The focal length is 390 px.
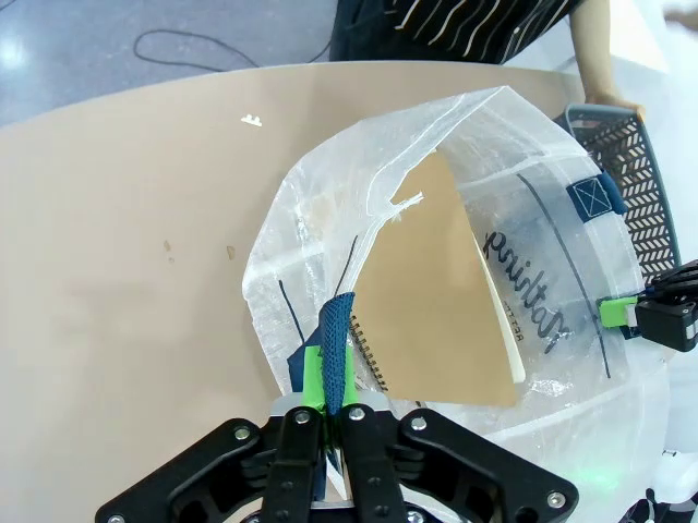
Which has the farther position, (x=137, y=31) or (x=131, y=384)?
(x=137, y=31)

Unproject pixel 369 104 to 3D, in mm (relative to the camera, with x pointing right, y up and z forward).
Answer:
(14, 204, 420)

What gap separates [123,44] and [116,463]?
5.016ft

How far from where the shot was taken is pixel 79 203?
304 mm

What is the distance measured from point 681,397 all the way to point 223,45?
2104mm

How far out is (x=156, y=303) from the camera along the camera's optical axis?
32.5 centimetres

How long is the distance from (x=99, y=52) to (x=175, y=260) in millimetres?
1411

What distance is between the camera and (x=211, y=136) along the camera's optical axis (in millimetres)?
356

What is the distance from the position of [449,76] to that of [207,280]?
0.396 metres

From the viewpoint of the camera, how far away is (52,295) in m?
0.289

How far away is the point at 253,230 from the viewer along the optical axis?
14.30 inches

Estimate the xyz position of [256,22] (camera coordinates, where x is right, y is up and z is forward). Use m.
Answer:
(-0.403, 1.046, 1.315)

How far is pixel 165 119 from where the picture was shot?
1.117ft

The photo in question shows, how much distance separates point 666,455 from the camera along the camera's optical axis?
585mm

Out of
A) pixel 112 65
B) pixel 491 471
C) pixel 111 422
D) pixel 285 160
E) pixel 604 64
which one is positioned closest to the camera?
pixel 491 471

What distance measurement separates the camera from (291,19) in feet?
4.484

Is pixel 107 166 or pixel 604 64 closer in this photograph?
pixel 107 166

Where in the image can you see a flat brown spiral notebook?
[437,293]
